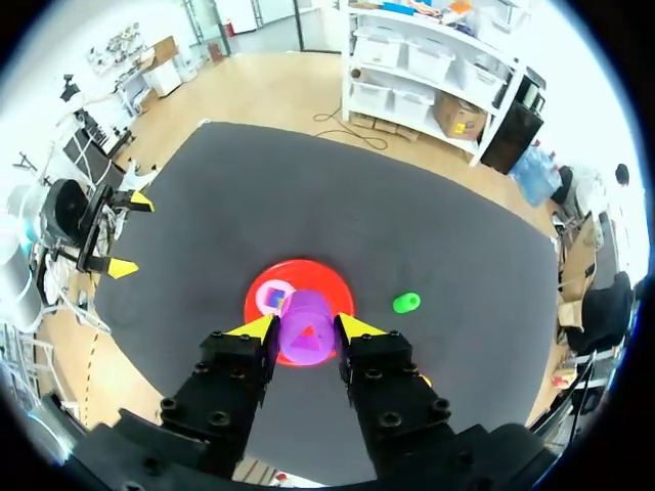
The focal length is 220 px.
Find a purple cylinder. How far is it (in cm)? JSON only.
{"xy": [305, 316], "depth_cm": 11.2}
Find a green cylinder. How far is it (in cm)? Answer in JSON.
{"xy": [407, 302], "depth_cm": 27.4}
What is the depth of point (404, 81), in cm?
111.4
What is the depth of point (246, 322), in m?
0.310
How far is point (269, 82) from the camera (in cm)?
197.2
